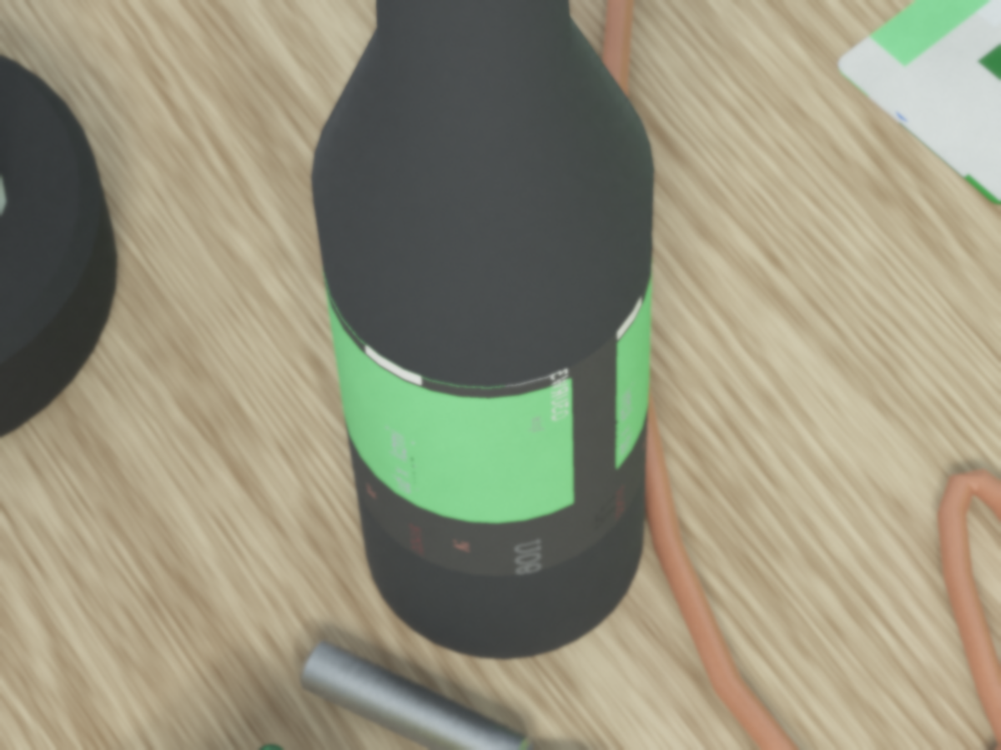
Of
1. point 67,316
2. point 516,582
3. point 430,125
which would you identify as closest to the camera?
point 430,125

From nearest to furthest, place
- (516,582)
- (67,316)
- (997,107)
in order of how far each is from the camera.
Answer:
(516,582) → (67,316) → (997,107)

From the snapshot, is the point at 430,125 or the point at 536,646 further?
the point at 536,646

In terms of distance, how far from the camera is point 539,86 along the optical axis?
1.592ft

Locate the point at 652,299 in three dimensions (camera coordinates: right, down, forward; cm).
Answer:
(3.4, -1.7, 67.6)

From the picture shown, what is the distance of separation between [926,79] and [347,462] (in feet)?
0.54

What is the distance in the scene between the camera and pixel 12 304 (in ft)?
2.10

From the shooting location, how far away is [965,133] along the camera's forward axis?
69.4cm

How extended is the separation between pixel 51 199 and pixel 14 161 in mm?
13

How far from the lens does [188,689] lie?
0.63 meters

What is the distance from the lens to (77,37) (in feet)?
2.35

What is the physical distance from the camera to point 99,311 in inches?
26.16

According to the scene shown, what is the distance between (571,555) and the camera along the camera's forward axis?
598 millimetres

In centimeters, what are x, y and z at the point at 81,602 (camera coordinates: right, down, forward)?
(-8.9, 4.8, 64.2)

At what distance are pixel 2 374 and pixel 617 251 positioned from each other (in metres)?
0.18

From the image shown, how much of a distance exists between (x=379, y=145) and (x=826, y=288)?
0.658 feet

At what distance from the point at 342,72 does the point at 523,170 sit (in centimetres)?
22.2

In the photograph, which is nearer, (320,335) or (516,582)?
(516,582)

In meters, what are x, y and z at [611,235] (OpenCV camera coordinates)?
(0.019, -0.024, 0.514)

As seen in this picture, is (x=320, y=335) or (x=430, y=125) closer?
(x=430, y=125)

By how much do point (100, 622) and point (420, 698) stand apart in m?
0.07

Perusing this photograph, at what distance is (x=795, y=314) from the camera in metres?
0.67

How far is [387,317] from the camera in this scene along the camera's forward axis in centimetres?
52.2
